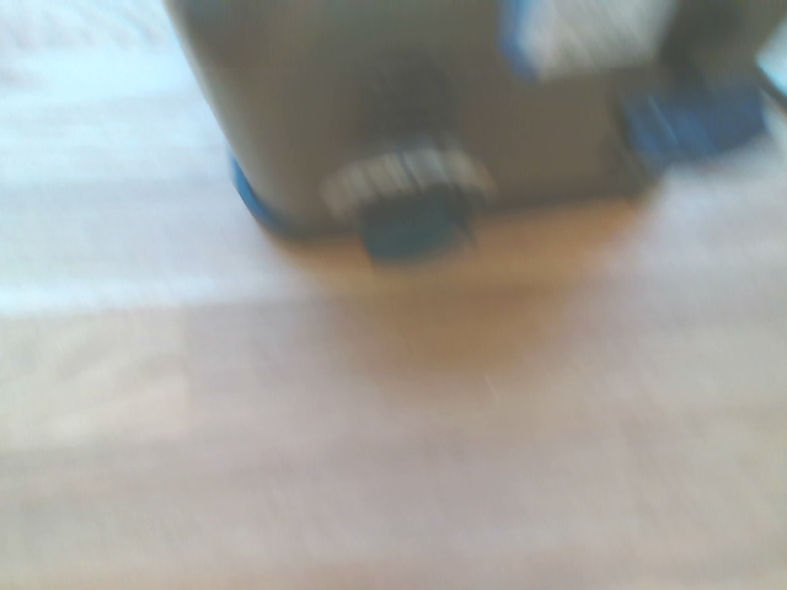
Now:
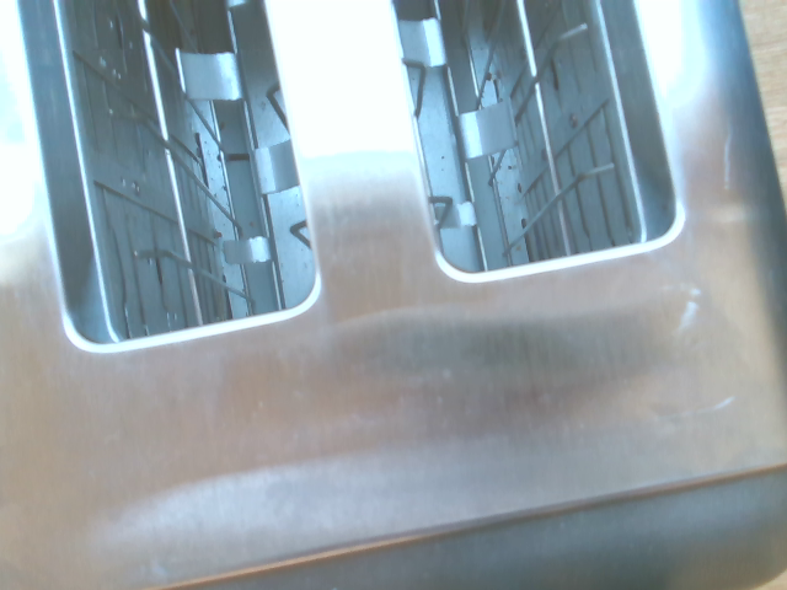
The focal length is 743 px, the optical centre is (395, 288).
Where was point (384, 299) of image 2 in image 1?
out of view
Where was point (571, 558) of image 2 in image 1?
out of view
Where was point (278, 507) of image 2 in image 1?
out of view
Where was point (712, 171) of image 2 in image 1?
out of view
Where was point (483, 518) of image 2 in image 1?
out of view
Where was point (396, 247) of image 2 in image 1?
out of view
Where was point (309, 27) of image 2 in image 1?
out of view
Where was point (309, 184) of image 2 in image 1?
out of view
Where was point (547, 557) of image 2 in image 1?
out of view
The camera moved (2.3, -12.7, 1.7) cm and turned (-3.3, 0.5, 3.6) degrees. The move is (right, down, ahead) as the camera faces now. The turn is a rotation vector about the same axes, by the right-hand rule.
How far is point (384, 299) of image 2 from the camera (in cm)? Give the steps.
Match in image 1: out of view, so can't triangulate
Depth ≈ 11.3 cm
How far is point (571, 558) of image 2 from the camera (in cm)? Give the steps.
Match in image 1: out of view, so can't triangulate
Depth ≈ 11.5 cm
